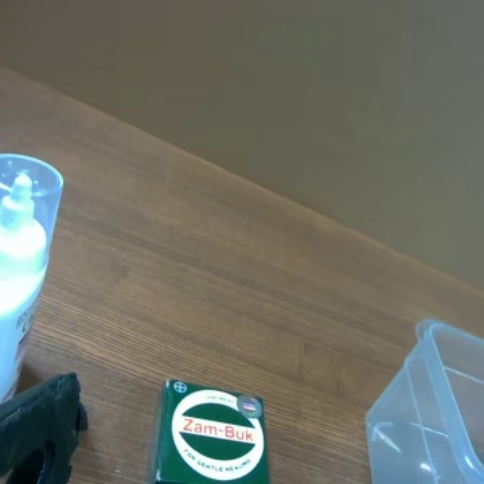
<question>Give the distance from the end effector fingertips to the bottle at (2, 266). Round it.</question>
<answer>13 centimeters</answer>
